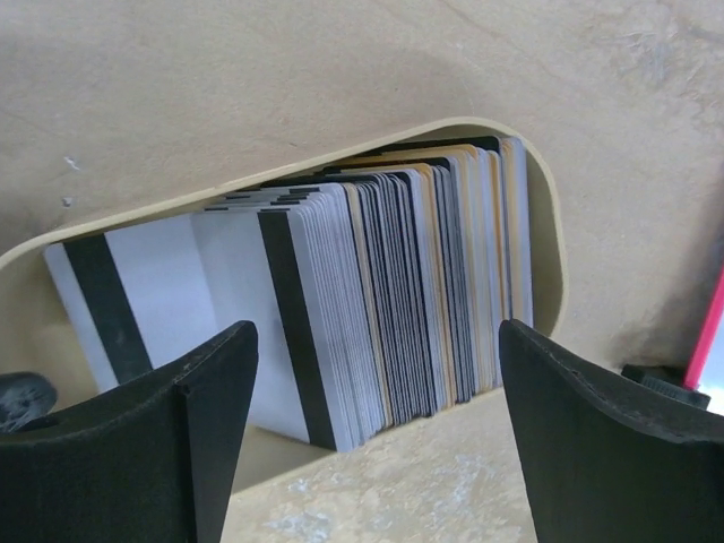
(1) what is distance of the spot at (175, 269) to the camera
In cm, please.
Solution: 17.5cm
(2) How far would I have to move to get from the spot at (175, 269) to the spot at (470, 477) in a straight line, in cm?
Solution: 17.5cm
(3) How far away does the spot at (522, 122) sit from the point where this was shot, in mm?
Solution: 204mm
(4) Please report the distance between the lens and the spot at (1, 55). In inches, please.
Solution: 6.2in
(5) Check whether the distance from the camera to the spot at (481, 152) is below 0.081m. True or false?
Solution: False
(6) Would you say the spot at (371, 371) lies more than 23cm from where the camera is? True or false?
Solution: False
